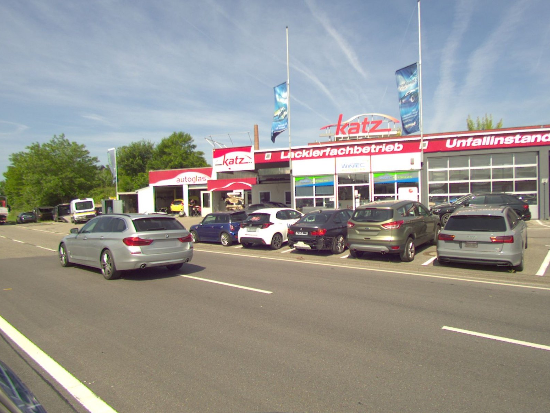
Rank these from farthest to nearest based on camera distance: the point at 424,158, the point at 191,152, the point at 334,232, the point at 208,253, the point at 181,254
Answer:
the point at 191,152, the point at 424,158, the point at 334,232, the point at 208,253, the point at 181,254

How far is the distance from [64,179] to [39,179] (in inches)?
145

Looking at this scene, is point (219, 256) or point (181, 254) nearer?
point (181, 254)

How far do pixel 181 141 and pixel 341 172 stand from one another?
3062 centimetres

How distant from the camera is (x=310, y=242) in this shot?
36.5 ft

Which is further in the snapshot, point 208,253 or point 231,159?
point 231,159

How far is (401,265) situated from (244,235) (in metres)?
6.44

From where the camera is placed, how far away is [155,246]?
6.58 m

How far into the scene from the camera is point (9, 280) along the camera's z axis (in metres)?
7.68

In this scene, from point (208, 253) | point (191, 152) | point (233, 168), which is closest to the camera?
point (208, 253)

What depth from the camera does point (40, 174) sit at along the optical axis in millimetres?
52270

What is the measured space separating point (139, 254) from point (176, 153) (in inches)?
1601

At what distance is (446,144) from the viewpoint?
731 inches

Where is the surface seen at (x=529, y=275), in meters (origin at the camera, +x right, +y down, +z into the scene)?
(5.23, 1.38, 7.00)

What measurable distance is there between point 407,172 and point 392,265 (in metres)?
12.1

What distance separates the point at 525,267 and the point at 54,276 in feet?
36.1

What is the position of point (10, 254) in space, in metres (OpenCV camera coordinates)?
(-9.75, 1.73, 12.75)

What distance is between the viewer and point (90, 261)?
8.38m

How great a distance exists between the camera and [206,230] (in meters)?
7.25

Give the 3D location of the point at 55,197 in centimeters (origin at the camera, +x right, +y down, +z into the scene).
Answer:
(-3365, -128, 5290)

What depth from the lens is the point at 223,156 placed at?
2291cm

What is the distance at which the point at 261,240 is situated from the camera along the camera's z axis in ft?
41.4

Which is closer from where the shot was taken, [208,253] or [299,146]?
[208,253]
